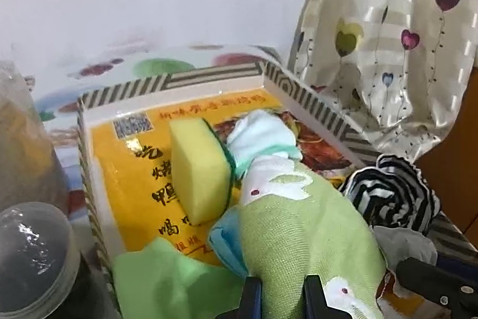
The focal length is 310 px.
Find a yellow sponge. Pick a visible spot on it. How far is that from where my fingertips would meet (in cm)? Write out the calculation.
Where the fingertips would meet: pixel (278, 287), depth ≈ 13.1 cm
Yellow sponge: pixel (200, 164), depth ≈ 17.6 cm
Ahead = object depth - fingertip depth = 17.6 - 13.1 = 4.5 cm
Right of the fingertips ≈ -4.6 cm
Down from the fingertips ≈ -5.9 cm
Distance = √(ahead² + right² + down²) = √(4.5² + (-4.6)² + (-5.9)²) = 8.7 cm
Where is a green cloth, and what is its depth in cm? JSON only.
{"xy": [301, 228], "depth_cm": 13.3}
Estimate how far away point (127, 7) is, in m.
0.382
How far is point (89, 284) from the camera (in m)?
0.143
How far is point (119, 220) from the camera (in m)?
0.205
